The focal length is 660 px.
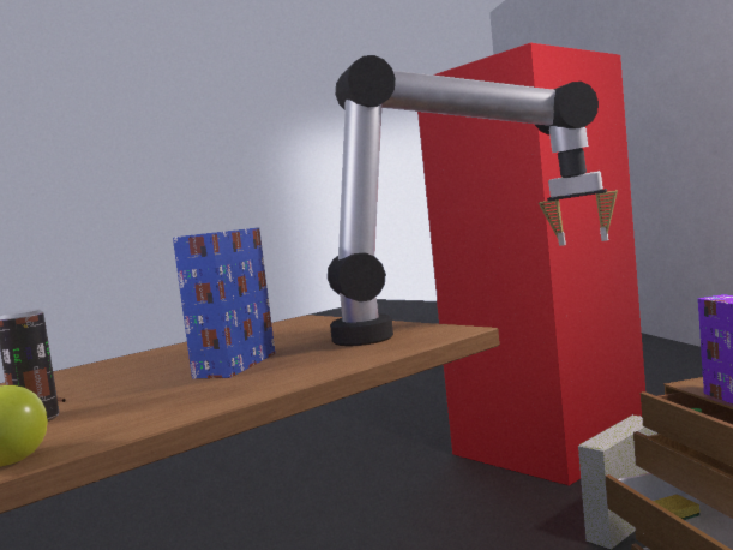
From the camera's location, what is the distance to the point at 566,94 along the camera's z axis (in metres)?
1.111

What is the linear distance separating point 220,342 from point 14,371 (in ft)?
0.842

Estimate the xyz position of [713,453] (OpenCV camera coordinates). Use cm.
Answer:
(68.3, 35.2, 132.2)

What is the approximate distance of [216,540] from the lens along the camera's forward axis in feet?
6.414

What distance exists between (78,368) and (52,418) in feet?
1.140

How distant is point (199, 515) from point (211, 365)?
4.711ft

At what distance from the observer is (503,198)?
2.117 metres

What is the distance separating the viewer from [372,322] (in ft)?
3.404

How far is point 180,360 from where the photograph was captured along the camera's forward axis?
1.074m

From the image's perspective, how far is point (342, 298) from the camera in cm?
106.2

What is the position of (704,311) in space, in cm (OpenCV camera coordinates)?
(71.4, 7.7, 141.6)

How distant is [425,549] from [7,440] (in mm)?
1412

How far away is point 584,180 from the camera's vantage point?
3.786 feet

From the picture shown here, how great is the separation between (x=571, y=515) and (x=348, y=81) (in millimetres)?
1456

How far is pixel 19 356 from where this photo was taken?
0.756 metres

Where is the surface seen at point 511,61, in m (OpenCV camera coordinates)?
(0.441, -0.647, 2.023)

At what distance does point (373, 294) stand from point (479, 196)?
123.5cm

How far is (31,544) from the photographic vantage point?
205.4cm
